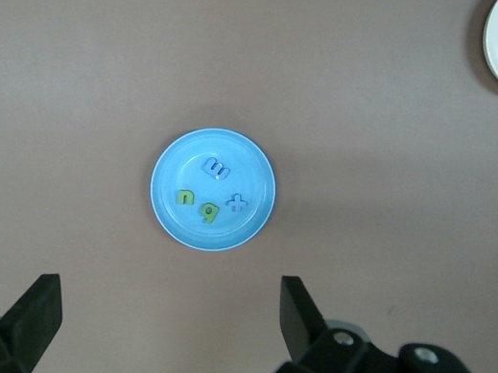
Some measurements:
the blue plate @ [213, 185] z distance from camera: 613 mm
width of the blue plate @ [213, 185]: 198 mm
